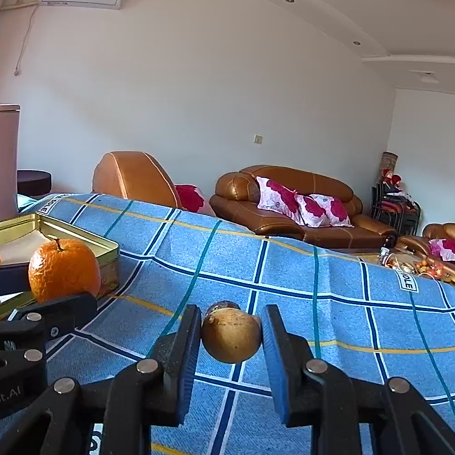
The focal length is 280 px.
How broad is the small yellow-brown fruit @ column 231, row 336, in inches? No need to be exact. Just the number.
1
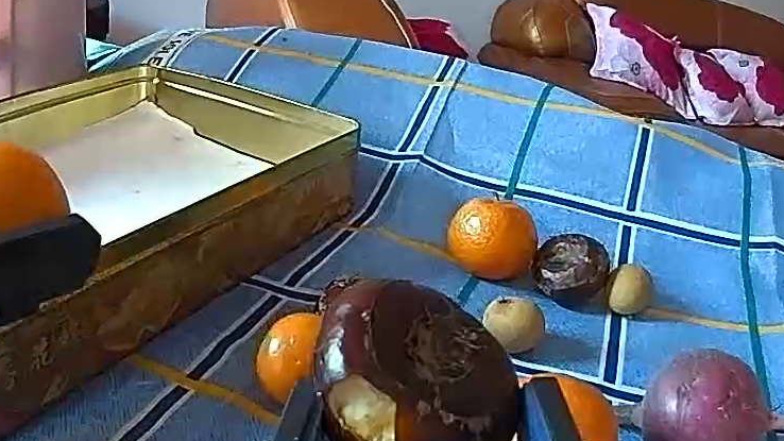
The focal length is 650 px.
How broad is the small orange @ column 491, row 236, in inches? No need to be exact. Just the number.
2
